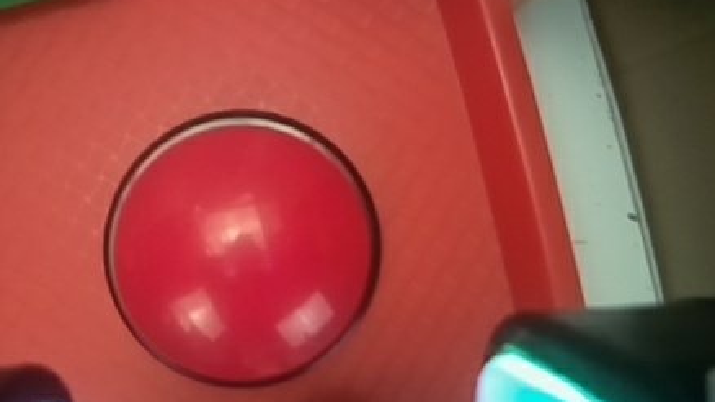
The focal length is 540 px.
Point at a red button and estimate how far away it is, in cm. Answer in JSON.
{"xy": [242, 234], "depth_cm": 14.2}
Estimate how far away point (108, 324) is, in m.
0.177
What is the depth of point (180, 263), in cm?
14.3
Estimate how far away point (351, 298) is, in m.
0.154
